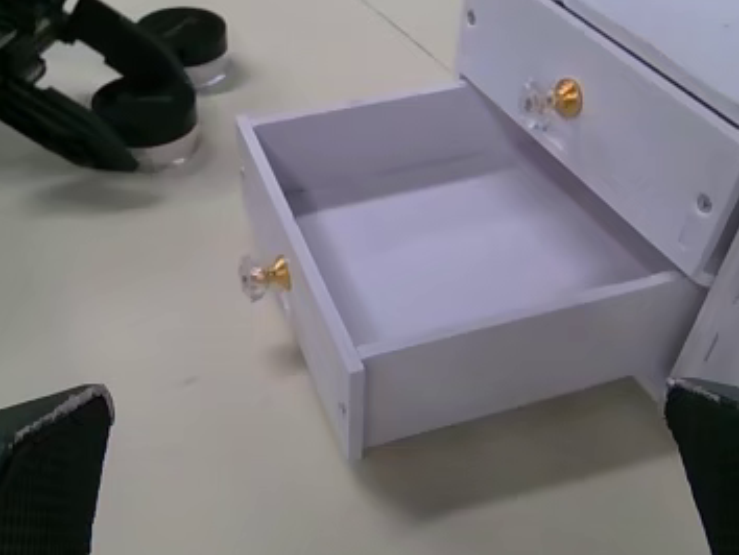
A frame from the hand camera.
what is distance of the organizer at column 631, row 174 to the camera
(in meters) Roughly 0.284 m
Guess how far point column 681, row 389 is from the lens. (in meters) Roughly 0.102 m
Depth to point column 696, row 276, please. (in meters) Roughly 0.272 m
